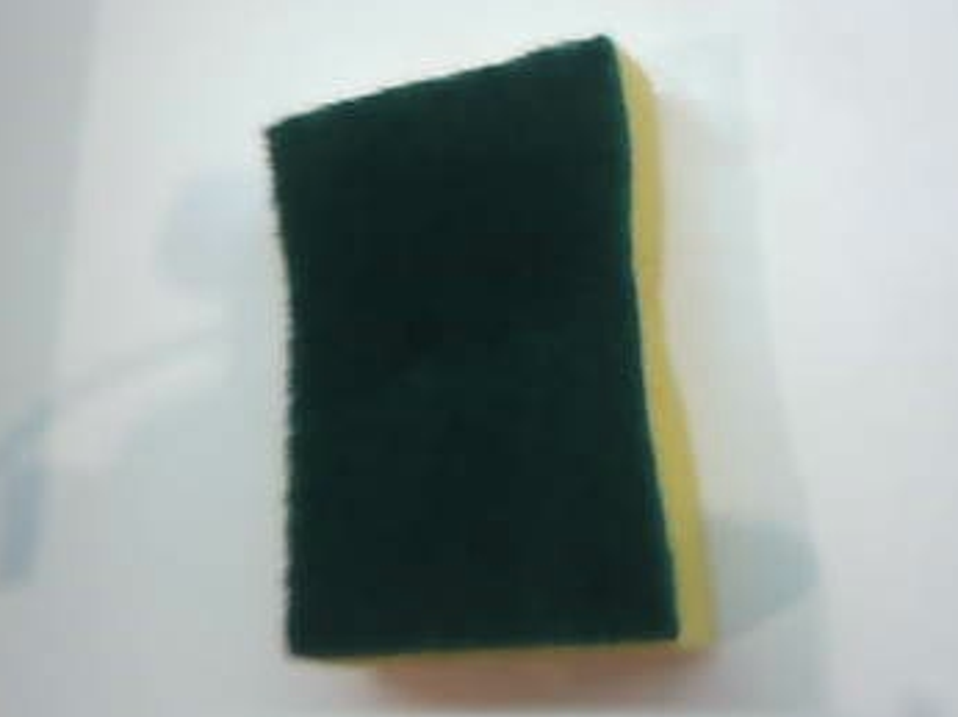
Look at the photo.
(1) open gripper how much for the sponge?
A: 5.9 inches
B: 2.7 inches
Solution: B
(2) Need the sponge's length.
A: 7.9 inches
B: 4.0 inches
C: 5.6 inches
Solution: B
